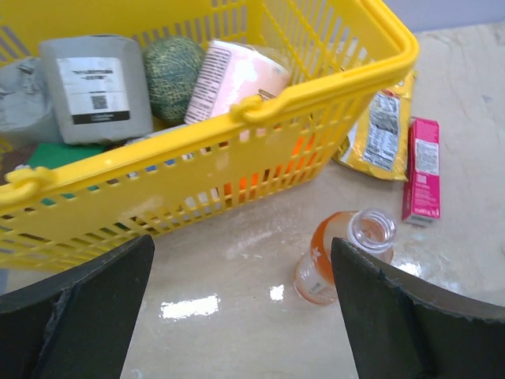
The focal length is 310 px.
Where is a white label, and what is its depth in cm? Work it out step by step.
Pixel: (95, 87)
Endpoints: (88, 57), (99, 121)
Size in pixels = √((99 − 88)² + (121 − 57)²) = 65 px
Actual size ≈ 6.7 cm
Depth = focal length × actual size ÷ size in pixels = 310 × 6.7 ÷ 65 = 32.0 cm
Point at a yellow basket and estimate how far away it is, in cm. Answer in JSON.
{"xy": [331, 78], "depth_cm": 22.1}
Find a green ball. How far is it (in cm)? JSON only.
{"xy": [174, 69], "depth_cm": 39.3}
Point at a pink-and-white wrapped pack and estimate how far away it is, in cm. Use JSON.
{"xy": [237, 78], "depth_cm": 34.5}
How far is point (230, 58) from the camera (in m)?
0.344
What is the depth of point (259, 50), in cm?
34.8
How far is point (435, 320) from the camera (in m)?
0.062
